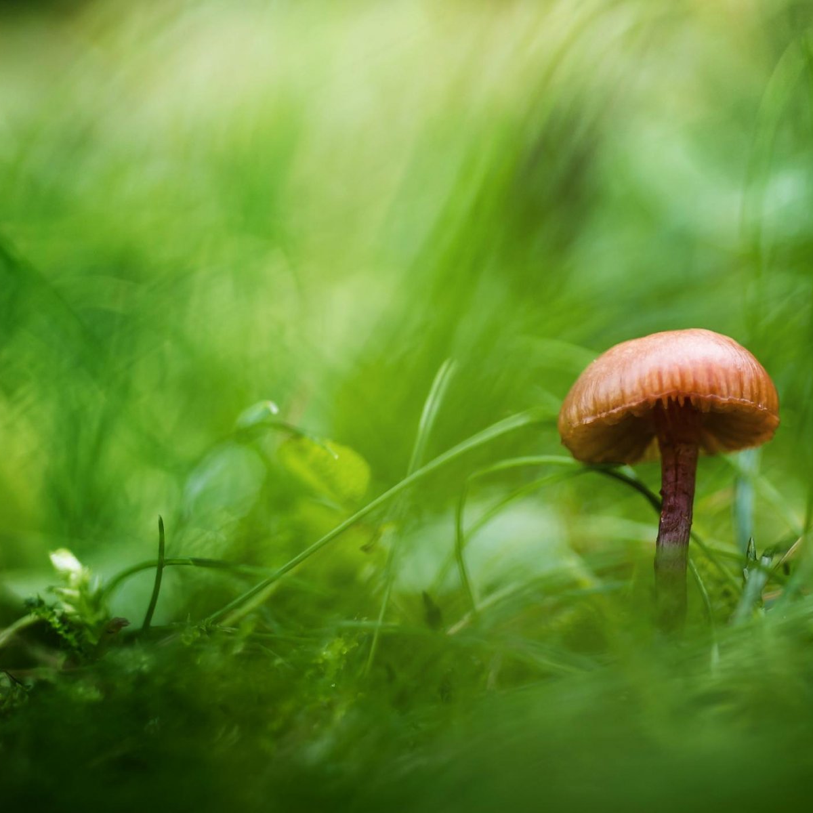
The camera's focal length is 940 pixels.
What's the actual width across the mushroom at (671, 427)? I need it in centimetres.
Around 2.8 cm
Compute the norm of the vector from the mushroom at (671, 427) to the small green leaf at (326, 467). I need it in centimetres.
Around 5.1 cm
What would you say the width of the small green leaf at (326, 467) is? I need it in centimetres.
Around 0.8 cm
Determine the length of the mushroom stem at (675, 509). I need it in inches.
Around 1.2 in
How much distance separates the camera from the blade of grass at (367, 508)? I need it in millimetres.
Around 124 mm
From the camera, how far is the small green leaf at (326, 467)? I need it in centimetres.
Around 14.1 cm
